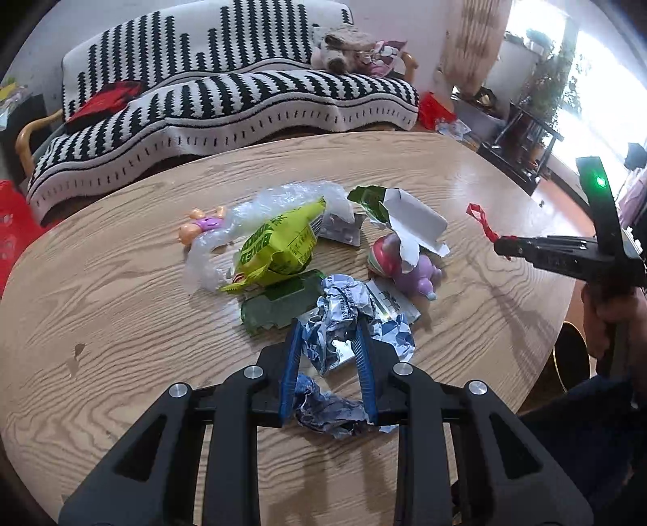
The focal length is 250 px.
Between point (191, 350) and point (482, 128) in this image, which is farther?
point (482, 128)

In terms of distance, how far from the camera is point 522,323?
0.23m

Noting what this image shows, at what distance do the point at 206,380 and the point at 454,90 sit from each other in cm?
296.3

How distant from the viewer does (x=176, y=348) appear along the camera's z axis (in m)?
0.18

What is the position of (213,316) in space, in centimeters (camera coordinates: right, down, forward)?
(-9.9, 4.8, 20.3)

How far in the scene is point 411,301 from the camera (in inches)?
9.24

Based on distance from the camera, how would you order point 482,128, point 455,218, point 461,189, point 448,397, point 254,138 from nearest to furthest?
point 448,397 < point 455,218 < point 461,189 < point 254,138 < point 482,128

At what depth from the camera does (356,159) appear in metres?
0.40

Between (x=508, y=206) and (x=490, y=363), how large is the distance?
35.8 centimetres

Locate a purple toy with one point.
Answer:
[416, 275]

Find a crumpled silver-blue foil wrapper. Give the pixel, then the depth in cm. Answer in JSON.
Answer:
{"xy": [343, 324], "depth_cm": 11.5}

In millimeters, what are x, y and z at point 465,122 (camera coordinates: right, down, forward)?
(1459, -1445, 1970)

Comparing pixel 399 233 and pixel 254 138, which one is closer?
pixel 399 233

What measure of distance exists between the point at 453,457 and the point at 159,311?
0.28 metres

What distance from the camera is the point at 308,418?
0.11 metres

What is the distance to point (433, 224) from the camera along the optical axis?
0.758 feet

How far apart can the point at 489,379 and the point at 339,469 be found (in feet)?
0.54

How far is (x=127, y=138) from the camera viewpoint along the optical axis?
0.48 m

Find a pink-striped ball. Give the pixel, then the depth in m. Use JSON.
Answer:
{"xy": [382, 259], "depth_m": 0.218}

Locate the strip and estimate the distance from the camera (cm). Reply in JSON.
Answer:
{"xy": [481, 218], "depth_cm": 24.5}

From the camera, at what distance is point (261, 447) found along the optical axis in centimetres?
14.1
